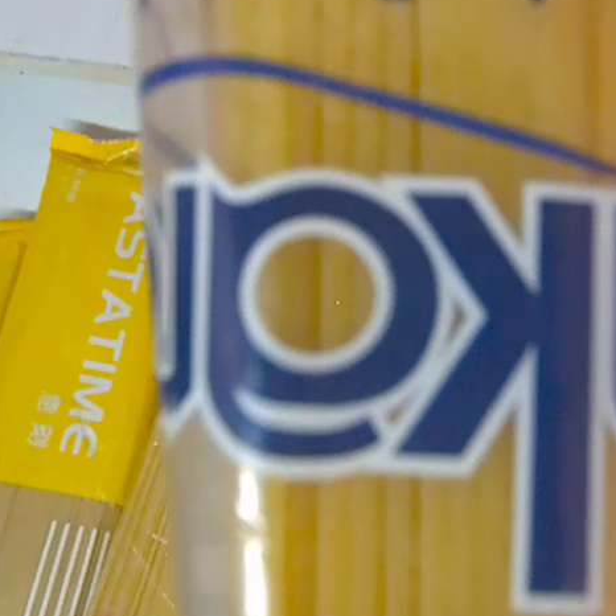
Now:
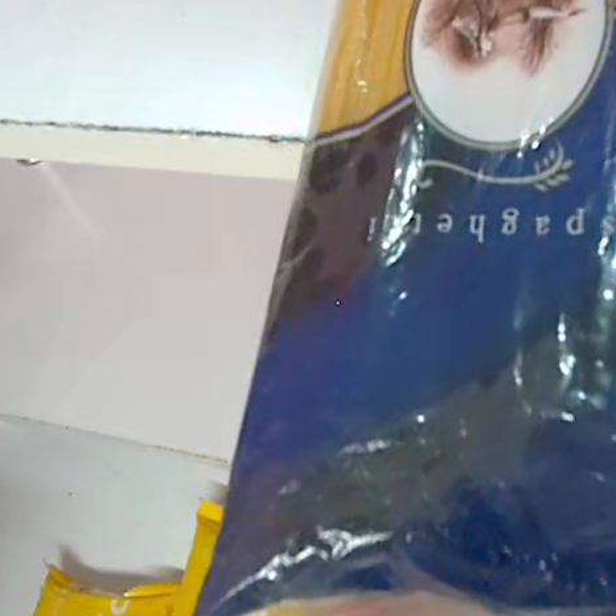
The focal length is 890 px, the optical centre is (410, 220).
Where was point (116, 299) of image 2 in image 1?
out of view
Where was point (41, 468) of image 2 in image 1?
out of view
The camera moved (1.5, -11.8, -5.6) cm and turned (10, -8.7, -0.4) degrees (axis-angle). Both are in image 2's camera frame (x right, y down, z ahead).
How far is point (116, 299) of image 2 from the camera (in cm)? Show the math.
In image 1: out of view, so can't triangulate
Depth ~ 55.4 cm
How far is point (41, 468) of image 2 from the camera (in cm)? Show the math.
In image 1: out of view, so can't triangulate
Depth ~ 58.2 cm
